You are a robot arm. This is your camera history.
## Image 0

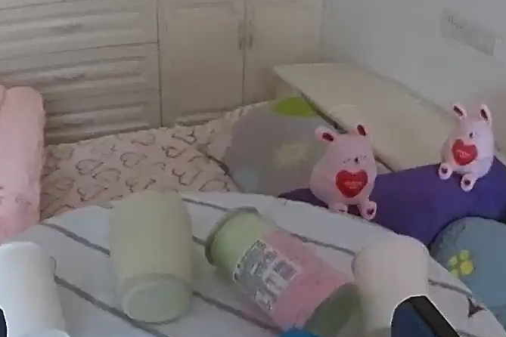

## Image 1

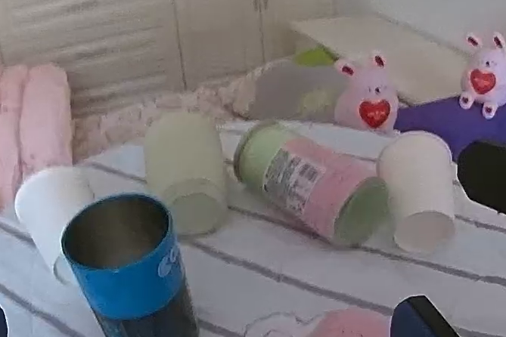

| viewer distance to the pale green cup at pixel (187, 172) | 39.2 centimetres. |
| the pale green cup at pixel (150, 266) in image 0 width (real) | 7.3 centimetres. |
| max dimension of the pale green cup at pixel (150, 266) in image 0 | 12.2 centimetres. |
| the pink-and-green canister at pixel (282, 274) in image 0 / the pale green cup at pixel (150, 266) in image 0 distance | 10.5 centimetres. |
